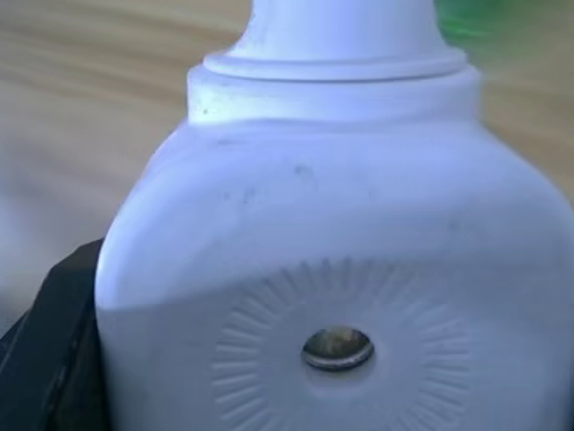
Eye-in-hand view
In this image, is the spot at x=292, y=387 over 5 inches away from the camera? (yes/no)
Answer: no
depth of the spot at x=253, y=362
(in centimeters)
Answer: 7.1 centimeters
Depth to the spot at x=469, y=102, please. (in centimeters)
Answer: 7.1 centimeters
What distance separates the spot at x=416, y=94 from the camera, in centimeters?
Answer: 6.7 centimeters
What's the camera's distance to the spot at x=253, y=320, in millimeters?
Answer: 69 millimeters
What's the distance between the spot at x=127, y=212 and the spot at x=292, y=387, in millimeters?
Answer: 28 millimeters
